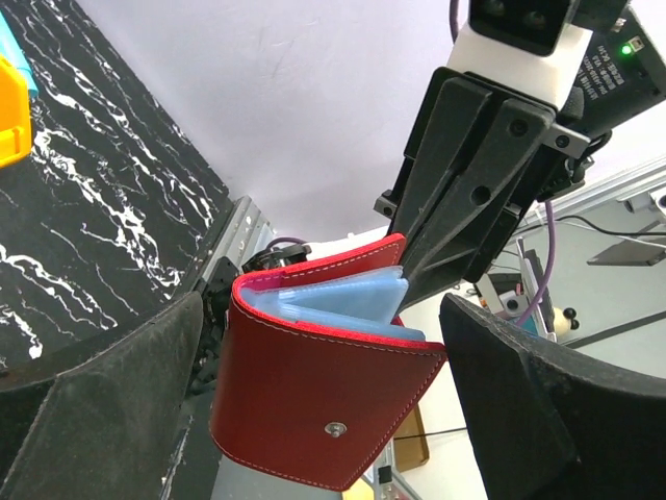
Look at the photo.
Measured from the camera, the spot at pixel column 20, row 159 is 38.1 cm away.
The 3D distance between the spot at pixel column 202, row 458 and the spot at pixel column 53, row 359 comes to 39.0 cm.
In the depth comparison of the spot at pixel column 235, row 81 and the spot at pixel column 638, row 376, the closer one is the spot at pixel column 638, row 376.
Seen from the camera, the spot at pixel column 53, row 359 lies at a depth of 8.3 cm.
Compared with the spot at pixel column 202, row 458, the spot at pixel column 171, row 193 is farther from the lens by 15.1 cm.
distance from the spot at pixel column 171, row 193 to the spot at pixel column 538, row 308 is roughly 61.3 cm
From the lens, the spot at pixel column 538, row 308 is about 68.3 cm away.
Between the spot at pixel column 638, row 376 and the spot at pixel column 20, row 159, the distance is 47.6 cm.
